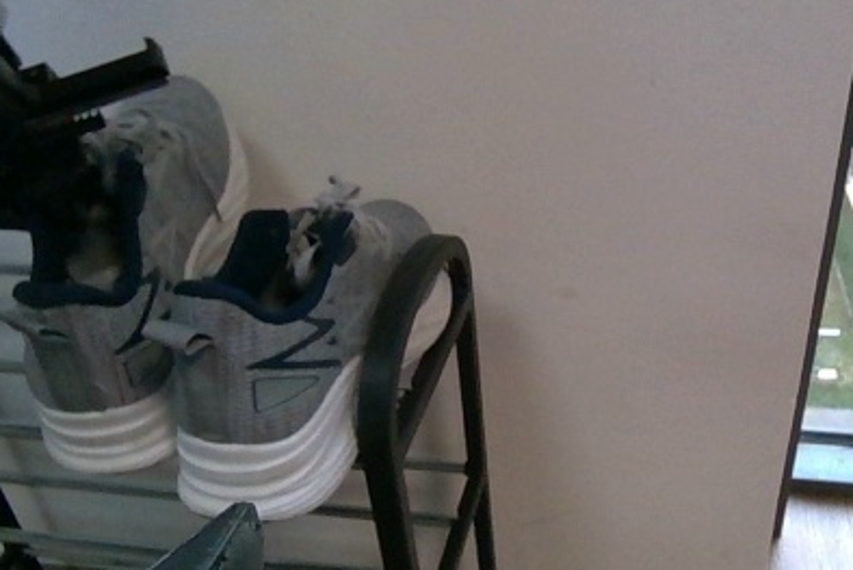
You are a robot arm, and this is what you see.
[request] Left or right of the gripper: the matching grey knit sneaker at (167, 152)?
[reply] Left
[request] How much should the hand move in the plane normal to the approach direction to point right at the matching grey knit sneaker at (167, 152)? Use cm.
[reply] Left 19.7 cm and down 6.1 cm
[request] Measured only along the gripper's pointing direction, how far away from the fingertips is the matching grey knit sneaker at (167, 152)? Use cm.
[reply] About 33.5 cm
